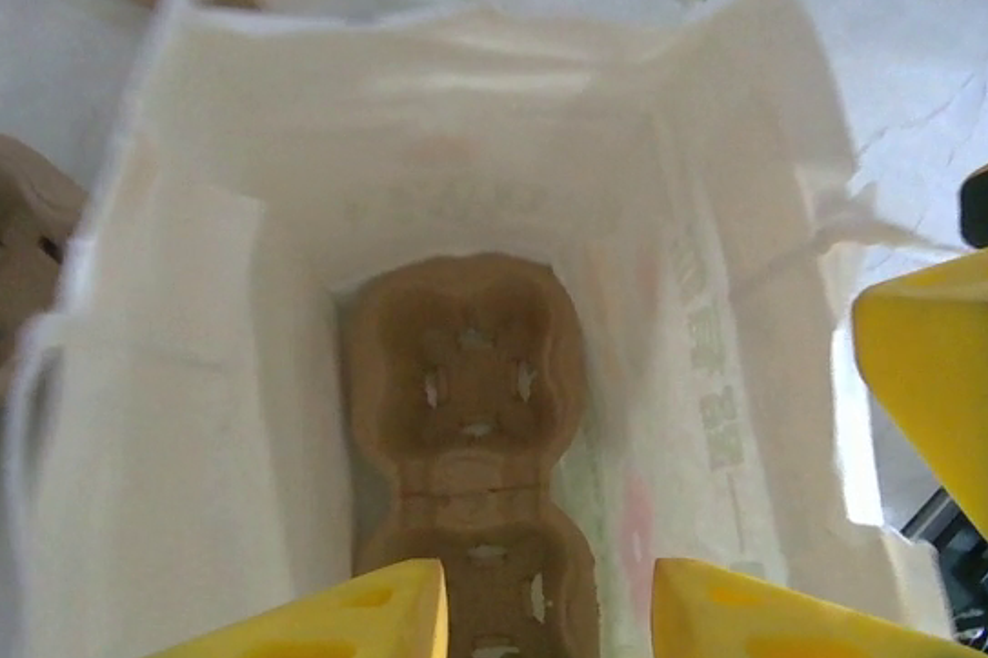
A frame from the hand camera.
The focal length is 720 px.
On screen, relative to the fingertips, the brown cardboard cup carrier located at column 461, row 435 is higher.
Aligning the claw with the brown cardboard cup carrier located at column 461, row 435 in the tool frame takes 1.6 in to the left and 5.0 in down.
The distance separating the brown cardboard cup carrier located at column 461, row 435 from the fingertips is 10.2 in.
